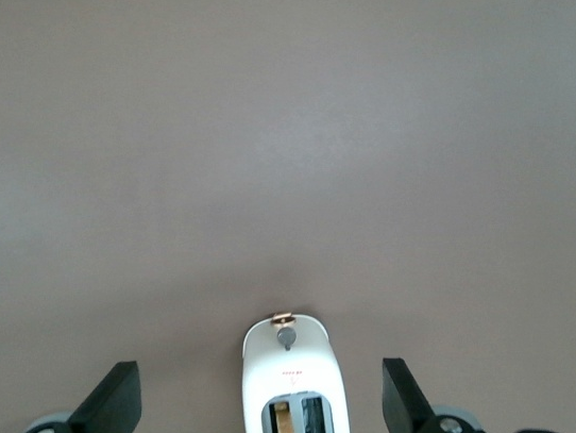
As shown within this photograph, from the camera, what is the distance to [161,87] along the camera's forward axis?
635mm

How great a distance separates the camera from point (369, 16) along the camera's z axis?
2.111 ft

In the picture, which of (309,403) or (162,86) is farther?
(162,86)

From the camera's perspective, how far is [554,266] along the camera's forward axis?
27.04 inches

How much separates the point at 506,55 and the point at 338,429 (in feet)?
2.03

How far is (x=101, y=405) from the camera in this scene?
119mm

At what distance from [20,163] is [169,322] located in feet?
1.11

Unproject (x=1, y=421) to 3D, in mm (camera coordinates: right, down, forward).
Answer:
(-462, 331, 658)

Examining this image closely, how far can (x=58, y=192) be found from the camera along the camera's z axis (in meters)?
0.64

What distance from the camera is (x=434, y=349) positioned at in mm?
686

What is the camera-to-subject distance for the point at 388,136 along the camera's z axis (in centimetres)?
65.8

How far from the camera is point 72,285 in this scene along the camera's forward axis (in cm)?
64.9

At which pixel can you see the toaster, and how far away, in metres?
[295, 394], 0.515 metres

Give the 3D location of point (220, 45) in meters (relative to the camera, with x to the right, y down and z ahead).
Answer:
(-0.105, -0.265, 0.635)

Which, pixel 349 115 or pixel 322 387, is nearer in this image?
pixel 322 387

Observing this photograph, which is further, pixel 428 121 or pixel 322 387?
pixel 428 121

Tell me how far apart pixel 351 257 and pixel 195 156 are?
11.67 inches

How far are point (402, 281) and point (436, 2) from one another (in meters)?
0.45
